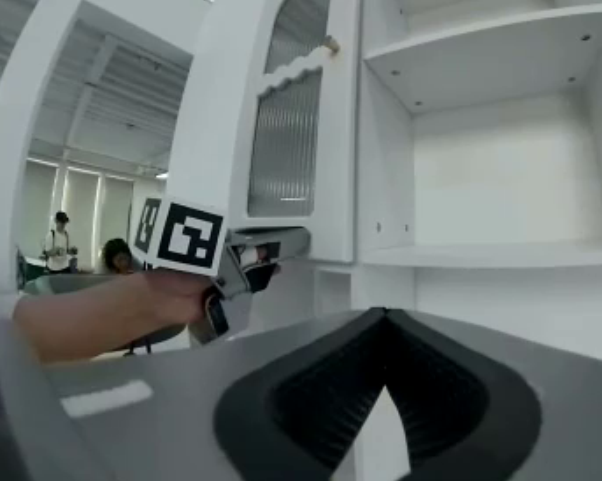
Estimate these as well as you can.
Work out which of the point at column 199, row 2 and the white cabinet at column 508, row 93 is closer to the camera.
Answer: the white cabinet at column 508, row 93
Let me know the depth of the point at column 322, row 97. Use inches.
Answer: about 14.8in
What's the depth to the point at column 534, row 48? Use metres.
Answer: about 0.216m
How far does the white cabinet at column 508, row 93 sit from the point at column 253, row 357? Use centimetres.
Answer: about 56.8cm
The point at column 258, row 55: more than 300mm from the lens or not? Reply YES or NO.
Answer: YES
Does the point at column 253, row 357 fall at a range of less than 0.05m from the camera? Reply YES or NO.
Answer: NO
